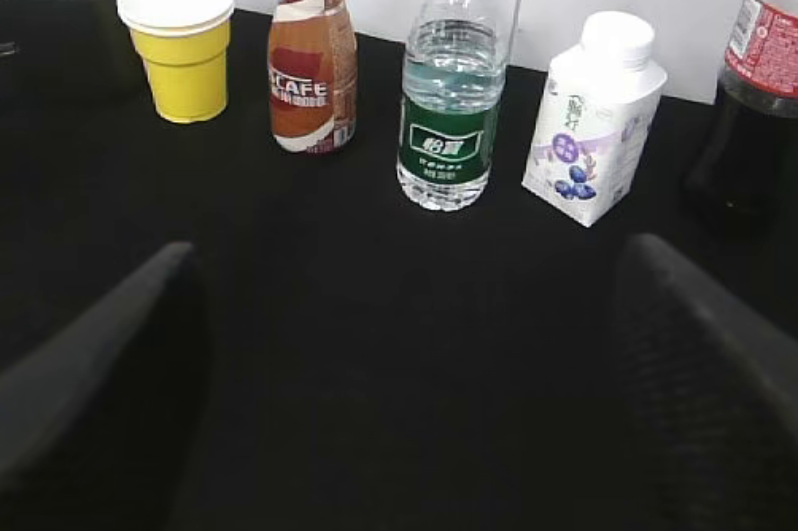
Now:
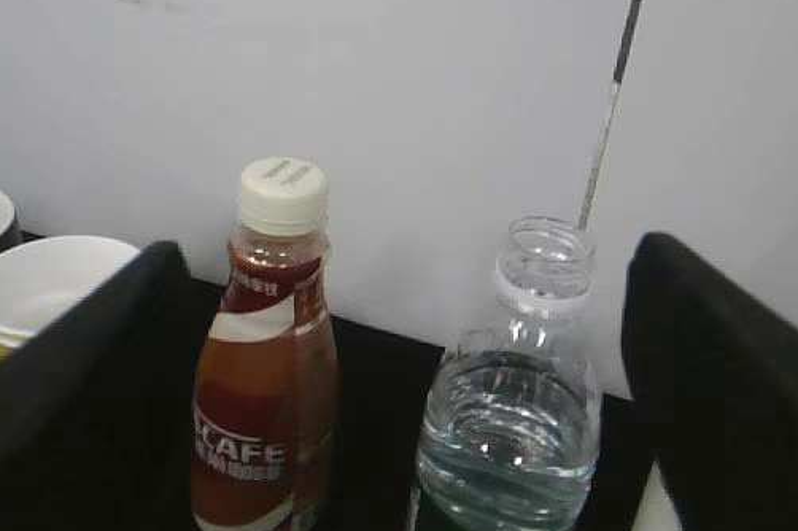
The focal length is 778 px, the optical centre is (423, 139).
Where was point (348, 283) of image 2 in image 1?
[365, 9]
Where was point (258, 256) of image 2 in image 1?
out of view
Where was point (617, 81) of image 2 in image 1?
out of view
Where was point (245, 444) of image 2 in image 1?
[302, 83]
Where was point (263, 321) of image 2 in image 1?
[305, 7]
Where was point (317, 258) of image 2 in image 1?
out of view
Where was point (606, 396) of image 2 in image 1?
hidden
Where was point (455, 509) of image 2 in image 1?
[424, 100]
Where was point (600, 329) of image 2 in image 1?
[546, 28]
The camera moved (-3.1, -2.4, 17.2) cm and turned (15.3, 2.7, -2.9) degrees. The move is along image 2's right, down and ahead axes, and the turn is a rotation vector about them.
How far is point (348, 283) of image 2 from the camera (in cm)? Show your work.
Same point in image 1: (365, 9)
Lens distortion: small
Without the rotation = (365, 9) rotated by (-15.3, -2.7, 2.9) degrees = (330, 214)
Shift in y = 214 - 283 = -69 px
Pixels from centre = 214 - 139 = 75 px
Depth = (focal length × move down - pixels from centre × move ahead) / shift = (778 × (-2.4) - 75 × 17.2) / (-69) = (-1867.2 - 1290) / (-69) = -3157.2 / (-69) = 45.8 cm
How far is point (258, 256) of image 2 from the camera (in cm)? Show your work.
Same point in image 1: out of view, so can't triangulate
Depth ≈ 27.5 cm
